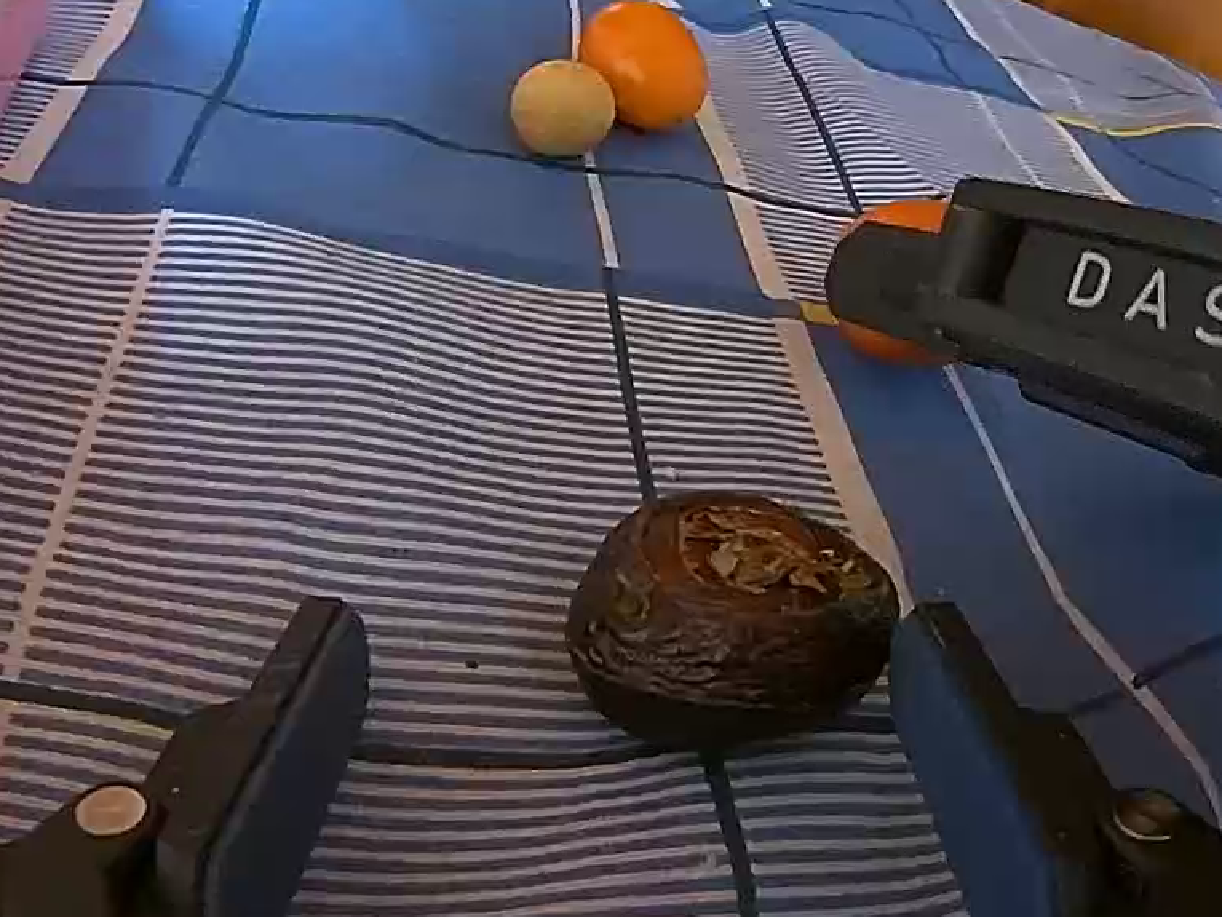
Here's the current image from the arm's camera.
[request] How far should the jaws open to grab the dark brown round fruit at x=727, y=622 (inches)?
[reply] 1.5 in
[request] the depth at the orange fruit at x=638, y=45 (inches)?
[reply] 10.0 in
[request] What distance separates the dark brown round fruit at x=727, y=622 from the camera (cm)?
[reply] 11.6 cm
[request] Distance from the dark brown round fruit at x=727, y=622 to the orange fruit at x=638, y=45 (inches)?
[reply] 7.1 in
